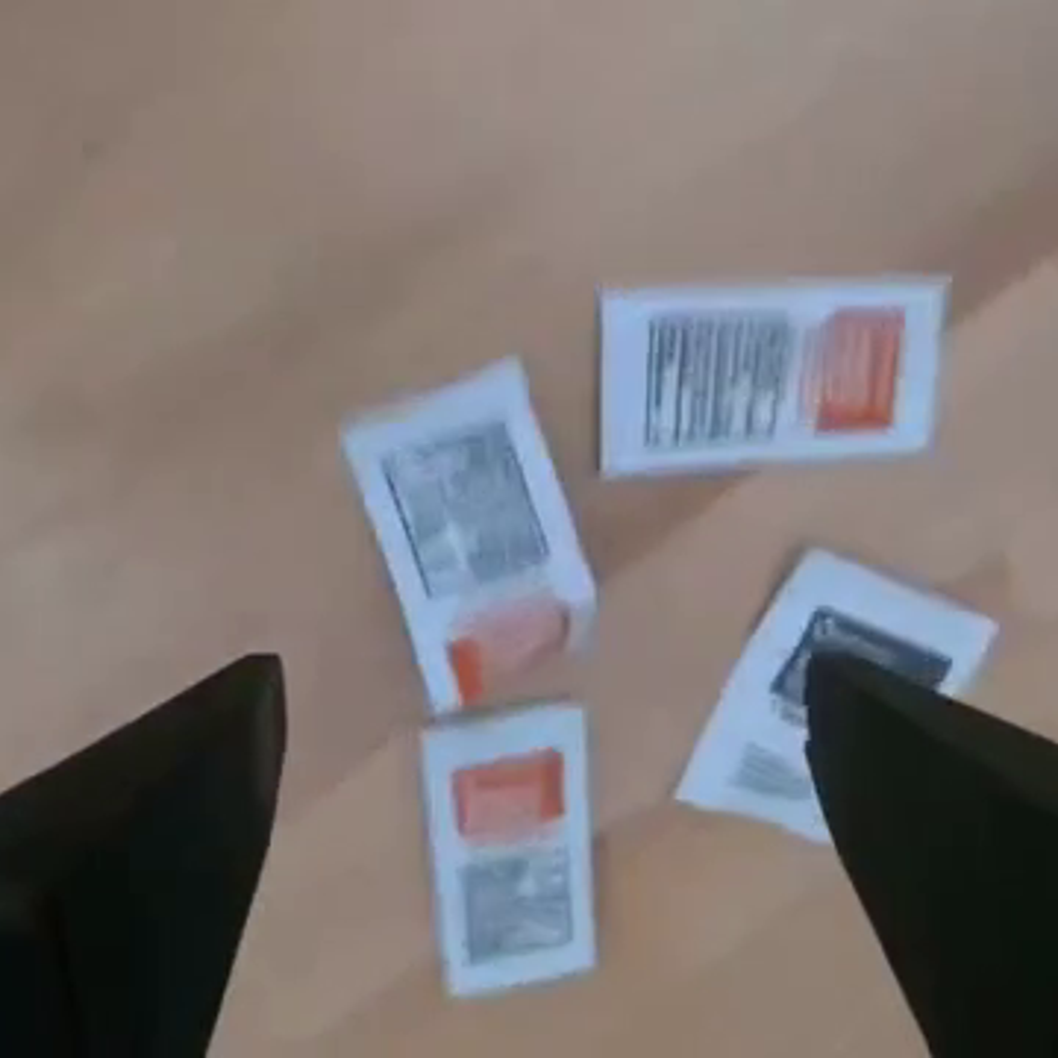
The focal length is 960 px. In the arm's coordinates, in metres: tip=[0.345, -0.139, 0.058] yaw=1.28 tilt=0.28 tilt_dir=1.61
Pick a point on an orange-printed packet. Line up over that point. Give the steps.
Orange-printed packet: at (506, 762)
Where the gripper would land: (435, 561)
Error right in the picture: about 0.014 m
Error up in the picture: about -0.042 m
Picture right, in the arm's axes = (cos(yaw), sin(yaw)) = (cos(1.28), sin(1.28)) = (0.287, 0.958)
Picture up, in the arm's axes = (-sin(yaw), cos(yaw)) = (-0.958, 0.287)
Move = error right * picture right + error up * picture up = 0.014 * (0.287, 0.958) + (-0.042) * (-0.958, 0.287) = (0.044, 0.001) m
Target = tip + move = (0.345, -0.139) + (0.044, 0.001) = (0.389, -0.138) m
Length of the move = sqrt(0.044^2 + 0.001^2) = 0.044 m
Already lined up (within 0.02 m)? 0.044 >= 0.02, so no
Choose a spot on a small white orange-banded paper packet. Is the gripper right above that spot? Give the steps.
Small white orange-banded paper packet: at (756, 371)
Where the gripper would land: (435, 561)
Error right in the picture: about 0.057 m
Error up in the picture: about 0.032 m
Picture right, in the arm's axes = (cos(yaw), sin(yaw)) = (cos(1.28), sin(1.28)) = (0.287, 0.958)
Picture up, in the arm's axes = (-sin(yaw), cos(yaw)) = (-0.958, 0.287)
Move = error right * picture right + error up * picture up = 0.057 * (0.287, 0.958) + 0.032 * (-0.958, 0.287) = (-0.014, 0.064) m
Target = tip + move = (0.345, -0.139) + (-0.014, 0.064) = (0.331, -0.075) m
Length of the move = sqrt((-0.014)^2 + 0.064^2) = 0.066 m
Lined up (within 0.02 m)? 0.066 >= 0.02, so no
